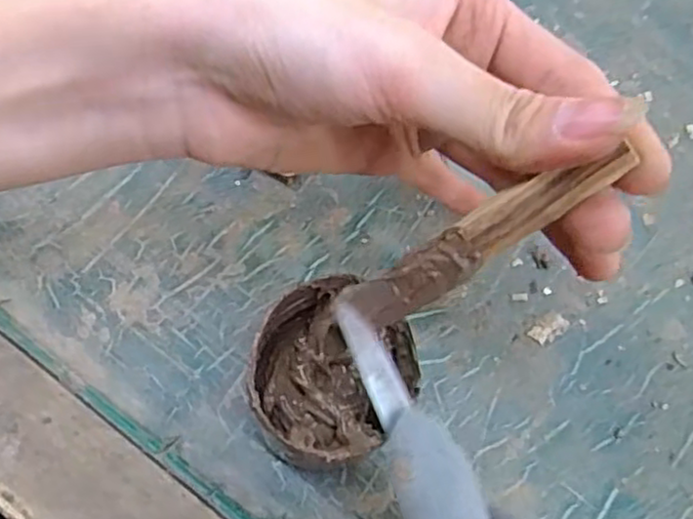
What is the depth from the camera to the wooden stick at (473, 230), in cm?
16.6
